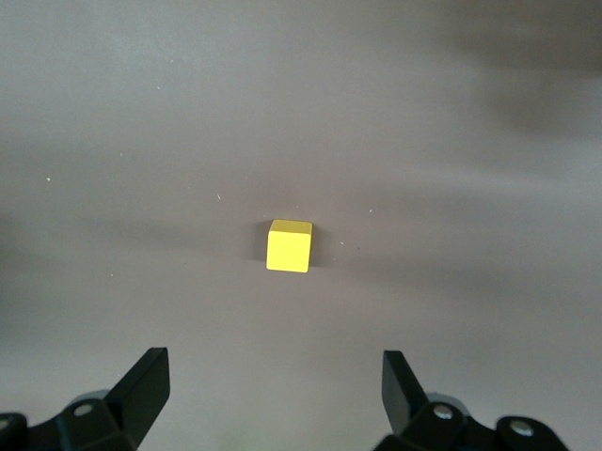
* **direct distance the block located at (289, 246)–point (250, 234) (centimetres):** 7
* **est. distance point (149, 145) to point (539, 62) (centimetres):** 46
* **point (508, 366) camera range (centimetres):** 52
* **distance from camera to point (96, 259) (centimetres):** 50
* **true distance point (96, 259) to point (94, 347) (centimetres):** 15
